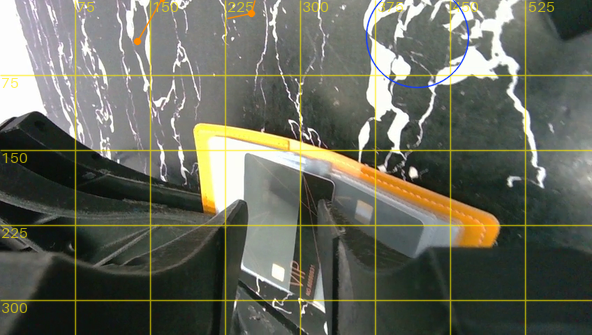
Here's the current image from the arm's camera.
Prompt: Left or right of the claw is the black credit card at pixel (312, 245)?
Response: Right.

